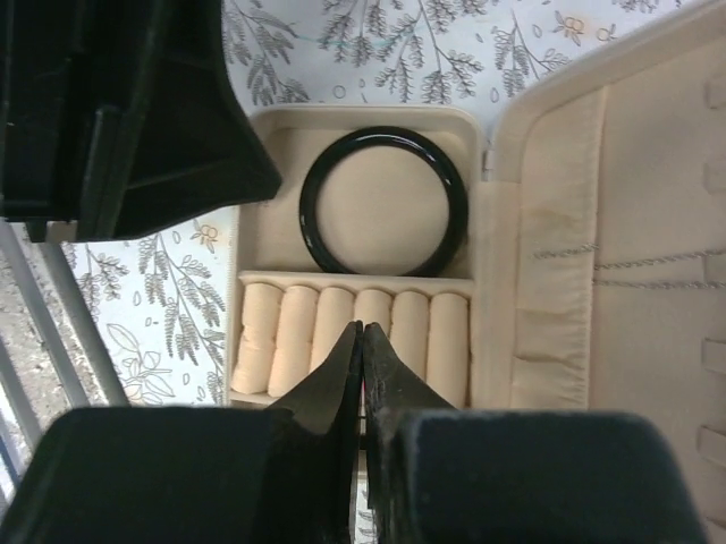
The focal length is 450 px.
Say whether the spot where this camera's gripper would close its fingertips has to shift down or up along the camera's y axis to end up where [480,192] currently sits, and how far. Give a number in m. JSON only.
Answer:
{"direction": "up", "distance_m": 0.054}

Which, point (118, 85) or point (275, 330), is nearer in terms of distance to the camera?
point (118, 85)

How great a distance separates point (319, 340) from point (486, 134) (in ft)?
0.41

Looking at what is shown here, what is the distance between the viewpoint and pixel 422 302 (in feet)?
0.61

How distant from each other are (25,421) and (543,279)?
0.26m

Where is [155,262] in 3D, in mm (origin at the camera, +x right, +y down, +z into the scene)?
(-106, -7, 222)

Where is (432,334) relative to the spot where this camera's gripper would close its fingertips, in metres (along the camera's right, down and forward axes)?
(0.028, 0.006, 0.037)

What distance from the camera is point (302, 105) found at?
0.20 metres

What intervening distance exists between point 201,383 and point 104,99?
0.483 feet

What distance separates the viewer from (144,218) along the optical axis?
0.15m

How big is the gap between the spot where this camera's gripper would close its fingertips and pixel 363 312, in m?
0.04

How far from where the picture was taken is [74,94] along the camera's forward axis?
108mm

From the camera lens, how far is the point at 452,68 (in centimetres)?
21.3

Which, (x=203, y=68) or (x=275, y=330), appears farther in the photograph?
(x=275, y=330)

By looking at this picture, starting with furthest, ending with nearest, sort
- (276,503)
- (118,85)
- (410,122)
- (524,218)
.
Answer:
(410,122)
(524,218)
(118,85)
(276,503)

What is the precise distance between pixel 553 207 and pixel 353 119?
3.80 inches

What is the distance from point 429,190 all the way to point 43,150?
0.15 metres

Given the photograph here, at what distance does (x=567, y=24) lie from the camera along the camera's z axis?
20.9cm

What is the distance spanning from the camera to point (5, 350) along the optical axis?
0.747ft

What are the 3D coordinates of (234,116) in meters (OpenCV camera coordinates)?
(-0.043, -0.052, 0.143)

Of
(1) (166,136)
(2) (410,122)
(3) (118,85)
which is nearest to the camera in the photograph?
(3) (118,85)

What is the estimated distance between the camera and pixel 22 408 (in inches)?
8.88

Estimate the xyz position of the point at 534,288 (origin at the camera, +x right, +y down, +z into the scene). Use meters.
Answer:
(0.066, 0.004, 0.176)

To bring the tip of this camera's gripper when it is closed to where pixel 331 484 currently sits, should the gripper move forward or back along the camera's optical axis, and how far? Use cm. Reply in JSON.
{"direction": "back", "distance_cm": 9.5}

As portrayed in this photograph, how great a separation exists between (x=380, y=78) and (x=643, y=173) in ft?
0.42

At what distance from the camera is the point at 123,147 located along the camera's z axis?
11.5 centimetres

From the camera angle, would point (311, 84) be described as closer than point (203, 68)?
No
